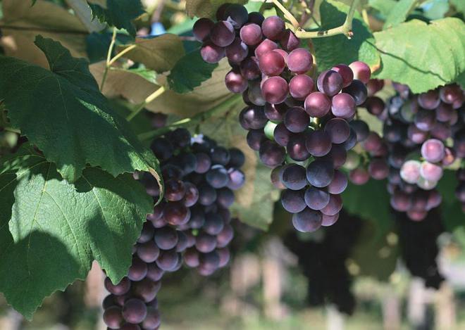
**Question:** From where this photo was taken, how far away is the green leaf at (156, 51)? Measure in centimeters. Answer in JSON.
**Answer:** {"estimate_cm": 86.4}

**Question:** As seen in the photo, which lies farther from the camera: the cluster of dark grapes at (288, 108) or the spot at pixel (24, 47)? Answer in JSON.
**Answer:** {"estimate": "spot at pixel (24, 47)"}

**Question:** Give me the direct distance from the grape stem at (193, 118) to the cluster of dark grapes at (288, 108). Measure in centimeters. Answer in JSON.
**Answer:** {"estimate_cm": 16.5}

